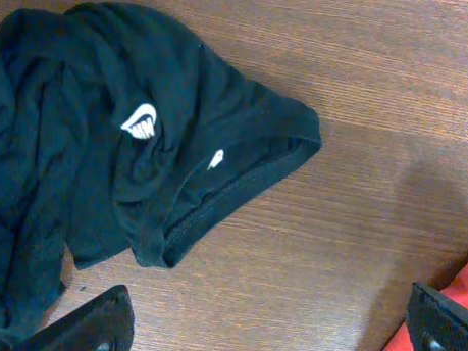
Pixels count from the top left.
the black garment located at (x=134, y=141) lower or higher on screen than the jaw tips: Higher.
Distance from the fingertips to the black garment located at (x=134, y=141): 21.0cm.
